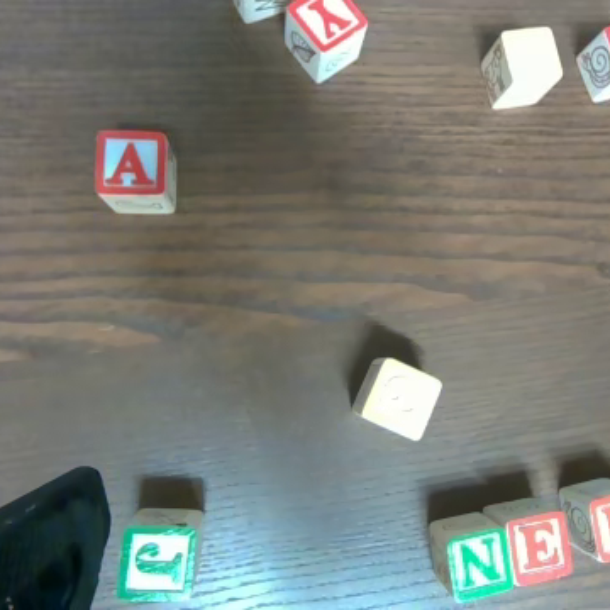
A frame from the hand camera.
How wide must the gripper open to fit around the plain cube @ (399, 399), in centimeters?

~3.6 cm

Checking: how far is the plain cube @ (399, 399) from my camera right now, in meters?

~0.256 m

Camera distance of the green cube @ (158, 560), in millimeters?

~230 mm

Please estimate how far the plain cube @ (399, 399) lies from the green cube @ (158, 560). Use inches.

~4.9 in

